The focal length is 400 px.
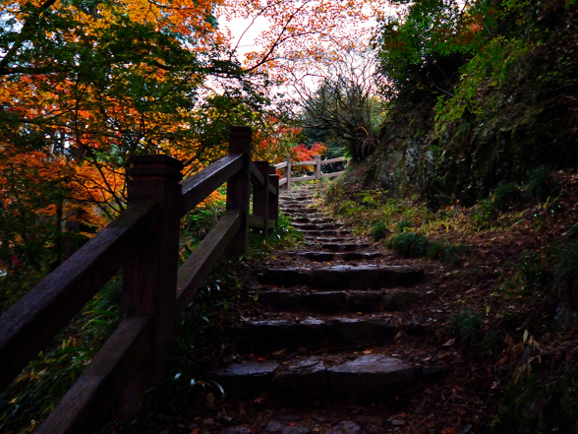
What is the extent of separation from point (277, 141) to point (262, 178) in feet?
7.78

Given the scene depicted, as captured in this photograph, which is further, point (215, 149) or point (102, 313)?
point (215, 149)

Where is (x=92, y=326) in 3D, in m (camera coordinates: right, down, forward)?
(-1.42, 0.79, 3.42)

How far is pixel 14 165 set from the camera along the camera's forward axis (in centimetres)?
637

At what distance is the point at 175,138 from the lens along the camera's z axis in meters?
5.24

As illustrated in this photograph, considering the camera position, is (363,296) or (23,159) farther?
(23,159)

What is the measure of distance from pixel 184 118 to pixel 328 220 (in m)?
4.86

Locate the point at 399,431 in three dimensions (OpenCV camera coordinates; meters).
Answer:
(0.65, 1.21, 2.34)

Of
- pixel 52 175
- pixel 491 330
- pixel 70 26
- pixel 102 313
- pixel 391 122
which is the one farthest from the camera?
pixel 391 122

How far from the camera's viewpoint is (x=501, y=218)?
15.1 feet

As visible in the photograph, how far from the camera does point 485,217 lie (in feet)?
16.1

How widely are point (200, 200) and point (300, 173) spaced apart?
16.5 m

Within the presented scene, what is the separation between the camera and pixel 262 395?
2.75 metres

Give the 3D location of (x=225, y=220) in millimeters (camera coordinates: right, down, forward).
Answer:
(-564, 18, 4020)

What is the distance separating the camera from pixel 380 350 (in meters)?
3.03

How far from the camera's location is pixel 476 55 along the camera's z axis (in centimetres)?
573

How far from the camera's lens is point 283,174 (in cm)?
1727

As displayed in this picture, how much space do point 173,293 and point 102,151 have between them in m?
3.46

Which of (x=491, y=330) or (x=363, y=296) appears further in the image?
(x=363, y=296)

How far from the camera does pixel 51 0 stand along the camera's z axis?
5.22 meters

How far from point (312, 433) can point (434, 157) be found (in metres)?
6.08

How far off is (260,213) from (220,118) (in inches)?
53.2

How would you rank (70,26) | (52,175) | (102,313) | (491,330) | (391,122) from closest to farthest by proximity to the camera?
(491,330)
(102,313)
(70,26)
(52,175)
(391,122)
